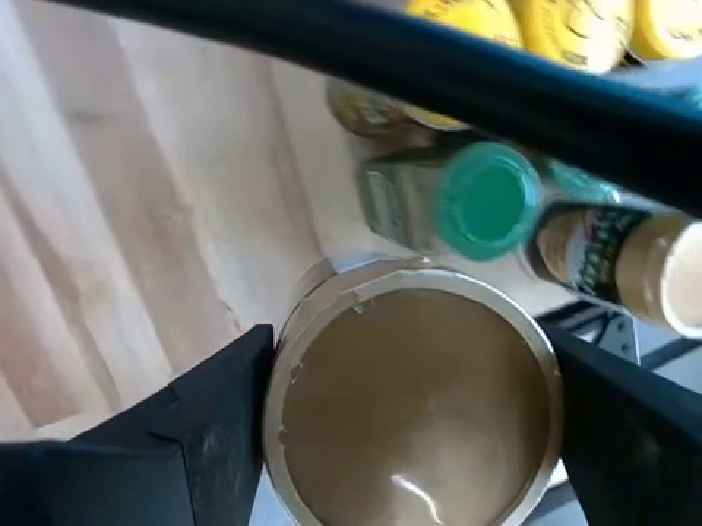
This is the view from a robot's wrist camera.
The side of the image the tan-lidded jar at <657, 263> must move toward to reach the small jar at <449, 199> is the left.
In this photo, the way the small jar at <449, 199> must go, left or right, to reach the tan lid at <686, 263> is right.
